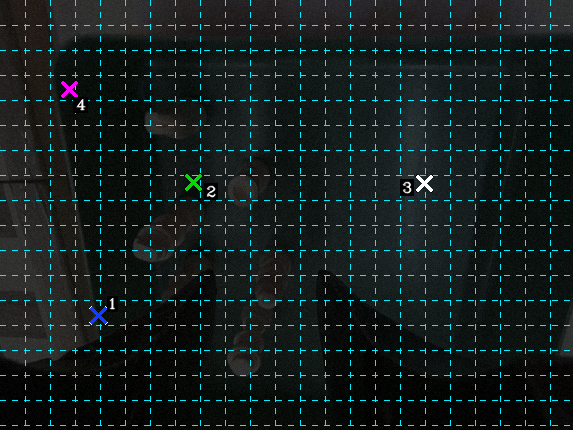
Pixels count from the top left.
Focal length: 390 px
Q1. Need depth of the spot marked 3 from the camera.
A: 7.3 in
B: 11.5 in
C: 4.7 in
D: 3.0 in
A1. A

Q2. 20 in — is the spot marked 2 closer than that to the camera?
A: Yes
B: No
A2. A

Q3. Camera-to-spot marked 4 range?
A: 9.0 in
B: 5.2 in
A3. B

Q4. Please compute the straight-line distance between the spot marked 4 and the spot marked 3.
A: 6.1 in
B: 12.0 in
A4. A

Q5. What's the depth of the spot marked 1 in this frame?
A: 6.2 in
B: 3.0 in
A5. A

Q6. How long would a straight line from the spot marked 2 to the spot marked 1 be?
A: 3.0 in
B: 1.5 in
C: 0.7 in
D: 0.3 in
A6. A

